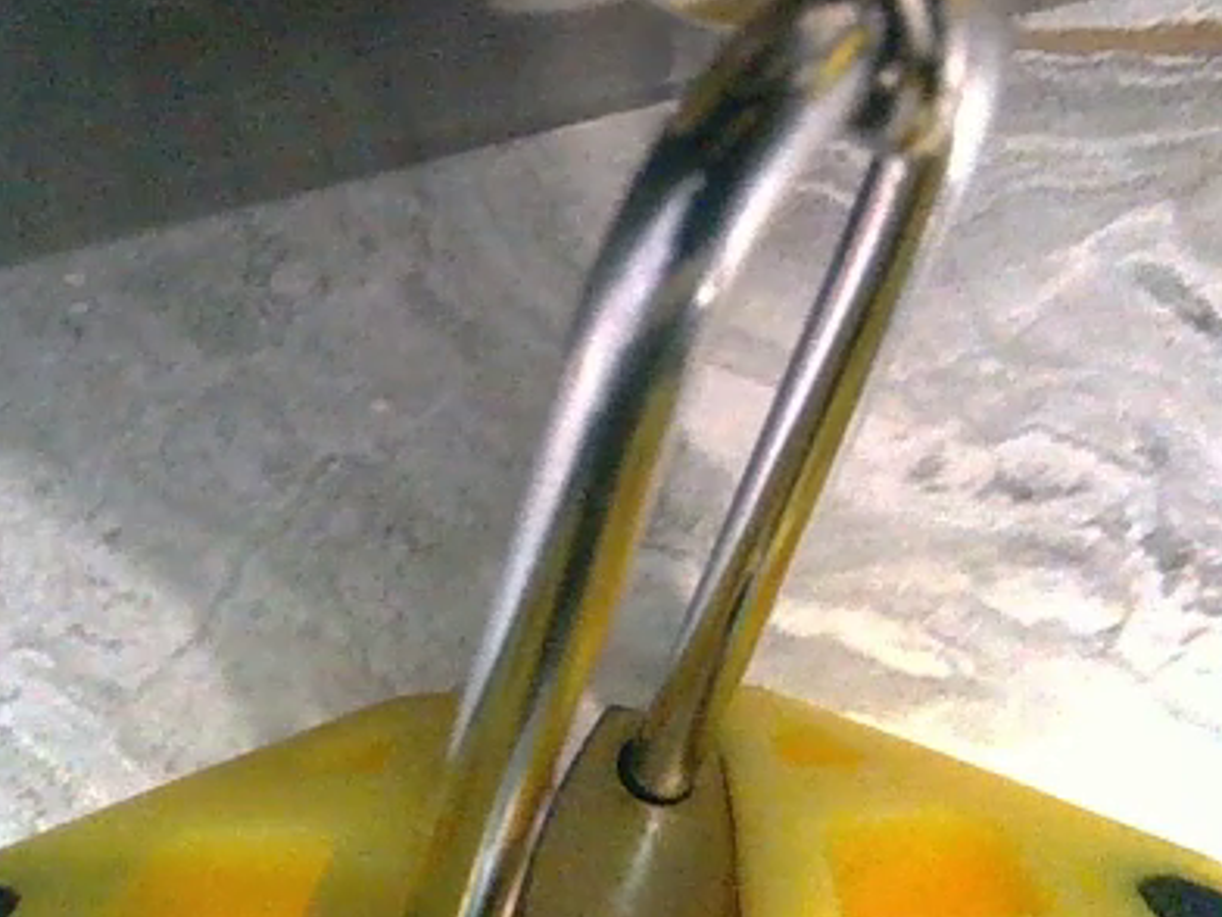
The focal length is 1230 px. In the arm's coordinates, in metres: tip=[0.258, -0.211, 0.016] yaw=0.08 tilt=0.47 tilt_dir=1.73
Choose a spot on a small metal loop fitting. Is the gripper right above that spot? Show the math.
Small metal loop fitting: at (690, 251)
Where the gripper would land: (565, 762)
Gap right in the image ≈ 0.007 m
Gap up in the image ≈ 0.037 m
Image right, in the arm's axes = (cos(yaw), sin(yaw)) = (cos(0.08), sin(0.08)) = (0.997, 0.080)
Image up, in the arm's axes = (-sin(yaw), cos(yaw)) = (-0.080, 0.997)
Move = gap right · image right + gap up · image up = 0.007 · (0.997, 0.080) + 0.037 · (-0.080, 0.997) = (0.004, 0.037) m
Goal = tip + move = (0.258, -0.211) + (0.004, 0.037) = (0.262, -0.174) m
Distance to move = √(0.004² + 0.037²) = 0.037 m
Lined up (within 0.02 m)? 0.037 ≥ 0.02, so no
